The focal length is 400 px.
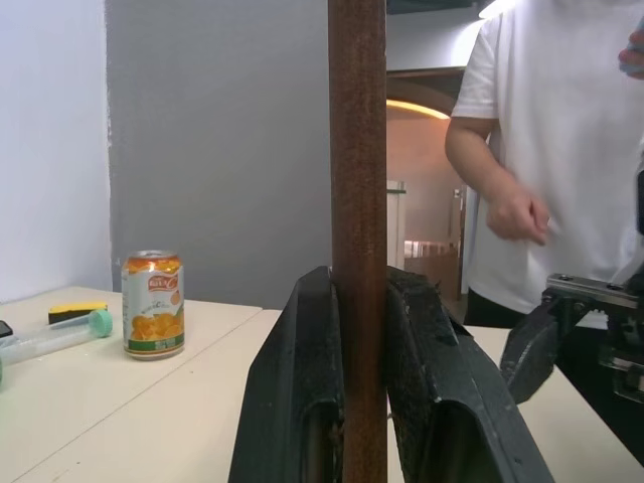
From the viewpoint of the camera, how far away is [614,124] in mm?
607

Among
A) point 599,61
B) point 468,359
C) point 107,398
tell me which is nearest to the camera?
point 468,359

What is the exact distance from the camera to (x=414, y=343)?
66 millimetres

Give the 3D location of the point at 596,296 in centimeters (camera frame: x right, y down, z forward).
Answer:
(12.2, 2.4, 17.6)

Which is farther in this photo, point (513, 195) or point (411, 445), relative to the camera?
point (513, 195)

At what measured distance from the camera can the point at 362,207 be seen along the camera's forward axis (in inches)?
3.19

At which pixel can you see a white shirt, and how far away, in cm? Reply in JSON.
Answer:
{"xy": [564, 152], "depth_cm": 63.9}

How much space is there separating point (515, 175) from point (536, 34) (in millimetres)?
235

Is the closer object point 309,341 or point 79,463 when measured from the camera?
point 309,341

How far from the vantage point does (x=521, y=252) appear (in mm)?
684

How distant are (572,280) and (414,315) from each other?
161mm

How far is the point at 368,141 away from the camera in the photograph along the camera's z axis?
79 mm

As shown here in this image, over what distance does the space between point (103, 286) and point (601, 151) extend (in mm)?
965

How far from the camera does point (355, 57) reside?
3.04 inches

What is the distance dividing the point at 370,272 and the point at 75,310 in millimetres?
582

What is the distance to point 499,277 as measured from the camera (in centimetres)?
72.7

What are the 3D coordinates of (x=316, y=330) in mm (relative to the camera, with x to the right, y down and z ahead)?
(-1, 15, 70)

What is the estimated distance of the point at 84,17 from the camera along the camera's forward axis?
0.740 m
